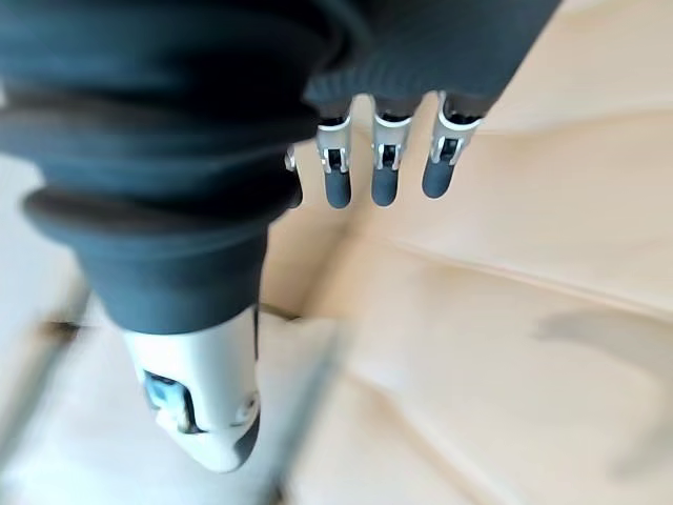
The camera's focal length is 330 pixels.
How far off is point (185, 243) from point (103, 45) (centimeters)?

About 3.1 centimeters apart.

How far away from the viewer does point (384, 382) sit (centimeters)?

40.5 centimeters or so.

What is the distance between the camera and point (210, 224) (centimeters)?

Roughly 6.0 centimeters.

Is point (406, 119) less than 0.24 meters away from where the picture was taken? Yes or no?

yes

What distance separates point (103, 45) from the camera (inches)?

About 1.7 inches.

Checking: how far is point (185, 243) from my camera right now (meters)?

Estimated at 0.061 meters.

